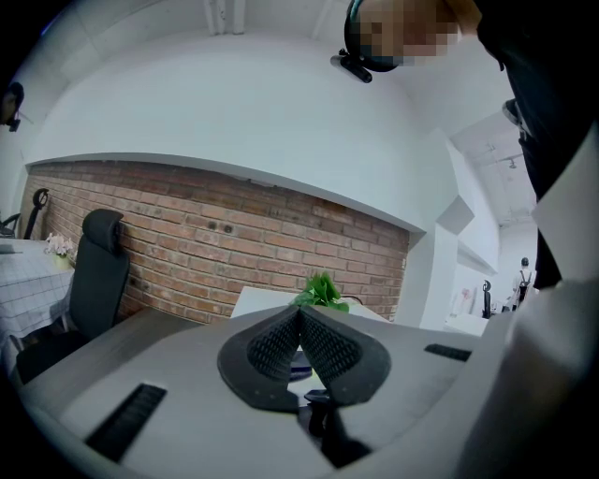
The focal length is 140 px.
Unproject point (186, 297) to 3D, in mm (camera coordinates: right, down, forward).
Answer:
(-490, 261, 492)

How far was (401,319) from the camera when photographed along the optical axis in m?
0.71

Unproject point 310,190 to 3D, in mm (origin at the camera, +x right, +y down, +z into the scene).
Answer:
(45, -196, 559)

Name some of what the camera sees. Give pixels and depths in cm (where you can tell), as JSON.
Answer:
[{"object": "plant", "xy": [320, 291], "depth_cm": 33.2}, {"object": "black chair", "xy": [94, 272]}, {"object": "brick wall", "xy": [235, 244], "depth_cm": 56.1}]

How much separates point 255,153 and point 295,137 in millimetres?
177

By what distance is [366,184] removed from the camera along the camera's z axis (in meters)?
0.58

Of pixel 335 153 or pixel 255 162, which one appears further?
pixel 335 153

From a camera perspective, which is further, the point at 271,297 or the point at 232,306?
the point at 232,306

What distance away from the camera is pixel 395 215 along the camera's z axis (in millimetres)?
616

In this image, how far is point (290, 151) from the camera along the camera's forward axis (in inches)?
19.54

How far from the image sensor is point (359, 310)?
41.7cm

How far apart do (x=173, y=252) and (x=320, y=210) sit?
2.282ft

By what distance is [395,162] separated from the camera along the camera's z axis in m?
0.64

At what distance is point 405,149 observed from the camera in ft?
2.25

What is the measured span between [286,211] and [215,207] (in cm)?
31.1

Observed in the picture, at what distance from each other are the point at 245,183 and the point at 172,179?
359 mm

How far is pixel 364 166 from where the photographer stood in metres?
0.58

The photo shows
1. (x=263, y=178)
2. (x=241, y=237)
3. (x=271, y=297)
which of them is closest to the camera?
(x=271, y=297)
